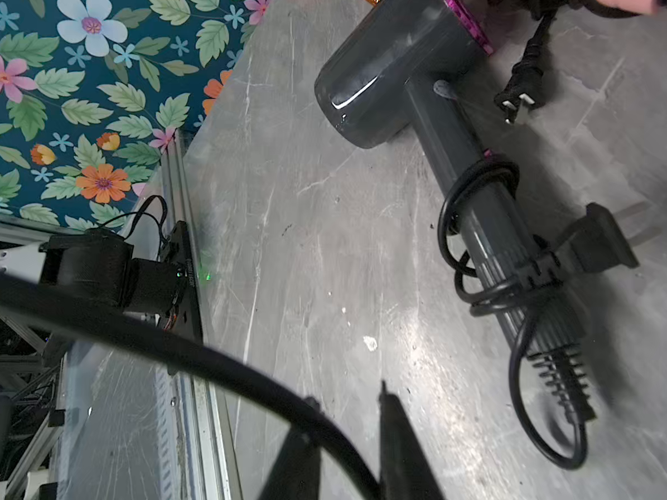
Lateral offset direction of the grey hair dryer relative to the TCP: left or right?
right
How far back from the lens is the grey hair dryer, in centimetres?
24.7 cm
